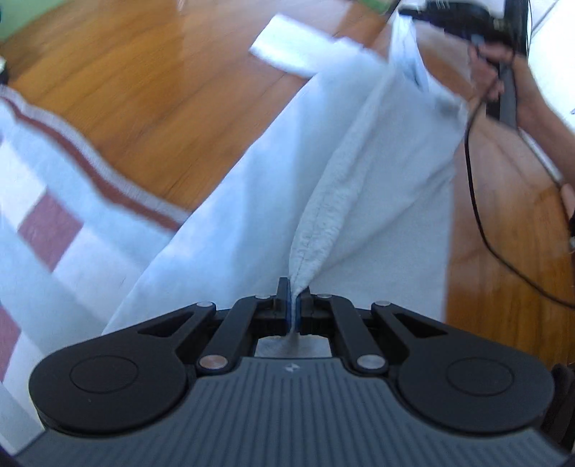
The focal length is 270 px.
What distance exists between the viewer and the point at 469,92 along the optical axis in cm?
68.8

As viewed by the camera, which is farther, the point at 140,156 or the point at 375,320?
the point at 140,156

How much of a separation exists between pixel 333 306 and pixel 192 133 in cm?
24.3

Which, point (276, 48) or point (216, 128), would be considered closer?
point (216, 128)

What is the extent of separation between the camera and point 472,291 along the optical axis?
0.307 meters

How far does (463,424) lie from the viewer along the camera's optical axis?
3.5 cm

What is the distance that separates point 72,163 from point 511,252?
2.240ft

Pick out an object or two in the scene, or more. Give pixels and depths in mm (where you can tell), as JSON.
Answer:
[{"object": "wooden floor", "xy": [151, 93], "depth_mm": 266}, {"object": "black cable", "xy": [477, 215]}, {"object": "light grey shirt", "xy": [388, 200]}]

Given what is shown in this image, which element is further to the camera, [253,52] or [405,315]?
[253,52]

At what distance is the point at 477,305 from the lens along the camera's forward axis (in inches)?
11.84

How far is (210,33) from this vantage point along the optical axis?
1.159ft

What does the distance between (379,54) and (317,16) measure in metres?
0.186

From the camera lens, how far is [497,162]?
51.5 cm

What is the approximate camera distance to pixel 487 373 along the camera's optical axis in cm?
4.7

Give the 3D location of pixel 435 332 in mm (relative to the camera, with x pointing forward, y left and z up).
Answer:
(73, -45, -33)

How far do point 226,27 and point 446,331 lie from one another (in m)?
0.529

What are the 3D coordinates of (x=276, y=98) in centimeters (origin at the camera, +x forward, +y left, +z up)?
(32.4, 2.1, 17.1)

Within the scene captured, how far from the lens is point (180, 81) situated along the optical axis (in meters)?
0.288
